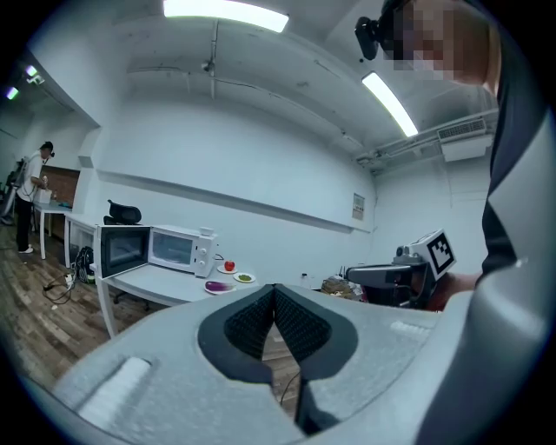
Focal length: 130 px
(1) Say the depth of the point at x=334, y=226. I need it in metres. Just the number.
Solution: 2.54
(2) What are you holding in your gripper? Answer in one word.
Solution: Nothing
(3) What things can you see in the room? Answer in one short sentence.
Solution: I can see a microwave with its door open, plates with food-like items, a white table, ceiling lights and people.
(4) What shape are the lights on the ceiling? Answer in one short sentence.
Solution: The ceiling lights are long, narrow rectangles.
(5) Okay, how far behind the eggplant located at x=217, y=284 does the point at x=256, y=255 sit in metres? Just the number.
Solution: 1.37
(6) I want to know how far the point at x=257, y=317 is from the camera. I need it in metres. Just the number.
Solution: 0.08
